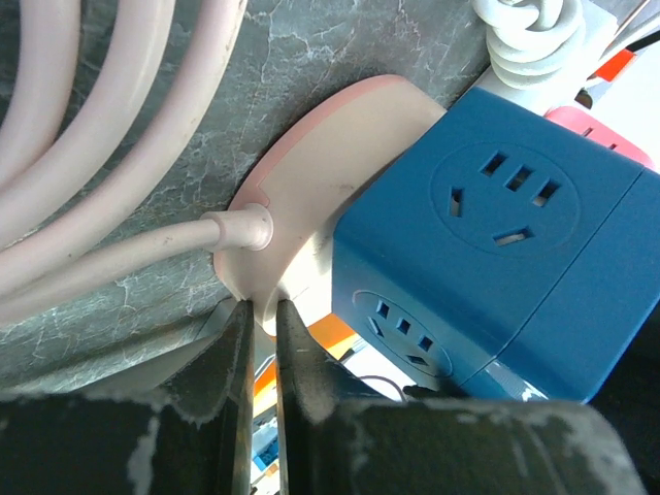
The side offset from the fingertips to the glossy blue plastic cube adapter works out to 0.06 m to the right.
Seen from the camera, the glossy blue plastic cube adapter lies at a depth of 0.10 m.
